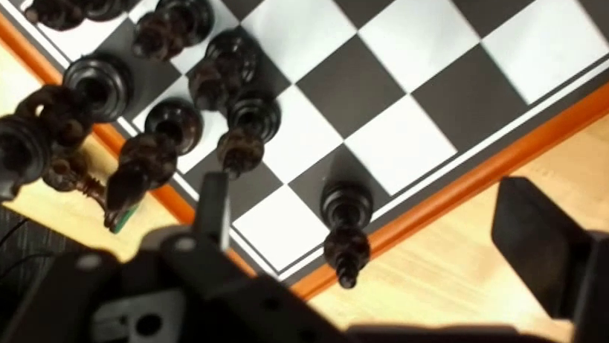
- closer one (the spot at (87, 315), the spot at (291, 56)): the spot at (87, 315)
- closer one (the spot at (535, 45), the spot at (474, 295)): the spot at (535, 45)
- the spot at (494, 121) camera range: 27.3 centimetres
